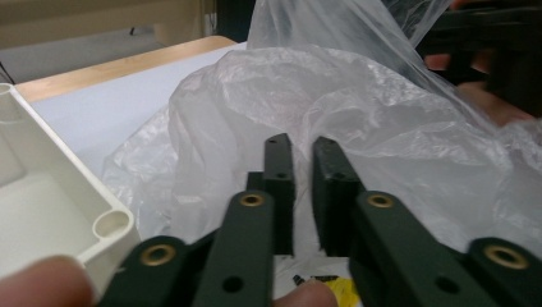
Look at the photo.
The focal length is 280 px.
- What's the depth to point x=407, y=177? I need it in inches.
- about 5.4 inches
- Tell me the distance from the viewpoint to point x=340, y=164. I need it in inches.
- about 3.4 inches
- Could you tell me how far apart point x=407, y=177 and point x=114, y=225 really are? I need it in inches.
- about 5.8 inches
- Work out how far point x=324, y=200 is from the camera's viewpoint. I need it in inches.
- about 3.2 inches
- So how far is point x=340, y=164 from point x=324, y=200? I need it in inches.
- about 0.5 inches
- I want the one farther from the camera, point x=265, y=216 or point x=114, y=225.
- point x=114, y=225
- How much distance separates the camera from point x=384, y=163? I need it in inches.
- about 5.4 inches
